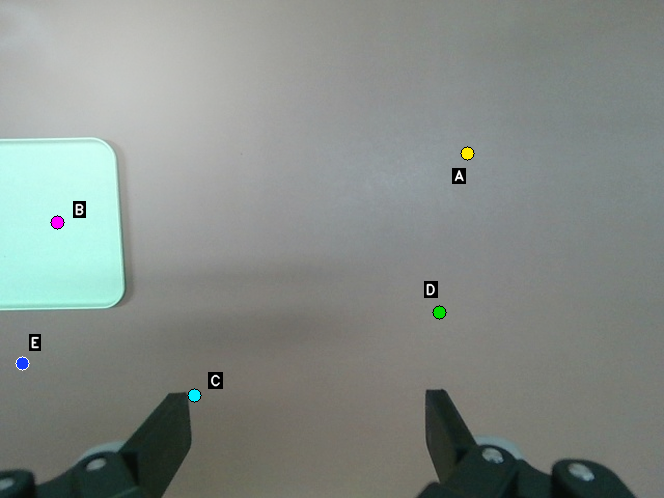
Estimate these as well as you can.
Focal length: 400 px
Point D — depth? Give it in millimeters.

641

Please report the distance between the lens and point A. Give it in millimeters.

616

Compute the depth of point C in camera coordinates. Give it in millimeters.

657

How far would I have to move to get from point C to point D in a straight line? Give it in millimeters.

422

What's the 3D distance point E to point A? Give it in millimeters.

793

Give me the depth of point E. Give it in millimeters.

653

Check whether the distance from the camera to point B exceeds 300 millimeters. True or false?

true

